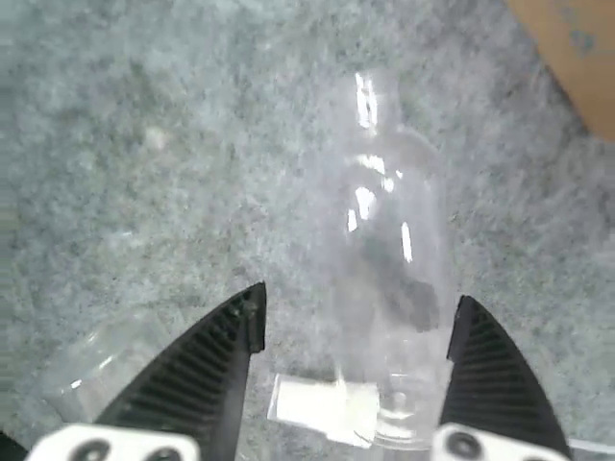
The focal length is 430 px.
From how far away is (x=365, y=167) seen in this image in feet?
0.502

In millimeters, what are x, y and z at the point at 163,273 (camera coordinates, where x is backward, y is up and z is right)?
(-163, -16, -57)

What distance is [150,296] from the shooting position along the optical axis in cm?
16.5

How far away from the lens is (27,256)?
0.160 meters

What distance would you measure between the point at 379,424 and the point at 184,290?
93 mm

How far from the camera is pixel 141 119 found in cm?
14.7

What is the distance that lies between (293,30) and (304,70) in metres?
0.013

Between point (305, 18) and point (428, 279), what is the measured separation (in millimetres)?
102

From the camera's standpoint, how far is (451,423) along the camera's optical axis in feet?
0.268

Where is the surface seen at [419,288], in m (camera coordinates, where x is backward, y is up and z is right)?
(-0.167, -0.022, 0.040)

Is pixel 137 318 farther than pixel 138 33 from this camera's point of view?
Yes

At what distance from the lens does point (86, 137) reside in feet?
0.485

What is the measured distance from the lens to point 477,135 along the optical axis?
0.498 ft

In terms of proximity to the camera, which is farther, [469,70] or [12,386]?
[12,386]

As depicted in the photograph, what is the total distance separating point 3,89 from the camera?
143 mm

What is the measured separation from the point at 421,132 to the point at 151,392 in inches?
4.53

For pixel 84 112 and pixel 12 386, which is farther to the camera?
pixel 12 386
